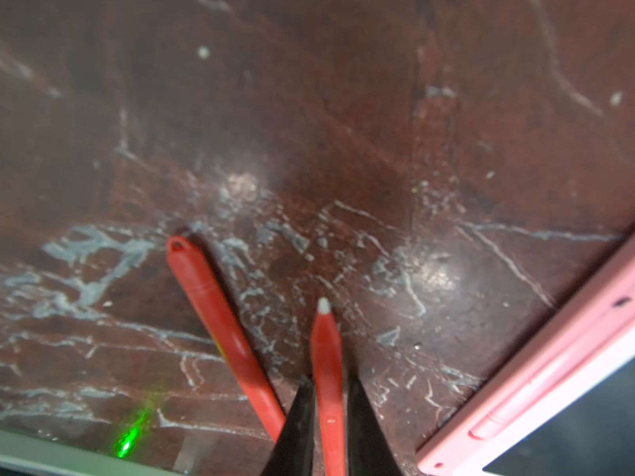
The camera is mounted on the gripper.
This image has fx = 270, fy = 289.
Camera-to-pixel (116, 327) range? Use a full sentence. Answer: The distance from the camera to pixel (116, 327) is 8.7 cm.
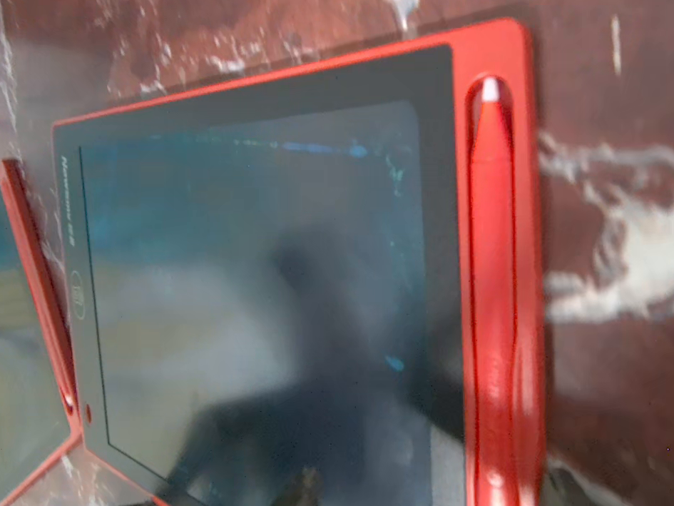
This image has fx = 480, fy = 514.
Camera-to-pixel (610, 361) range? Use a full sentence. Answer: The distance from the camera to pixel (610, 361) is 8.2 cm.
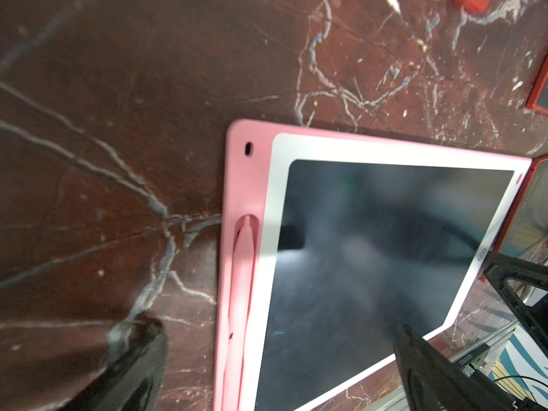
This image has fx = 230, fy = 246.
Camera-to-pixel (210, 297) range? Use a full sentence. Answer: The distance from the camera to pixel (210, 297) is 10.1 cm.
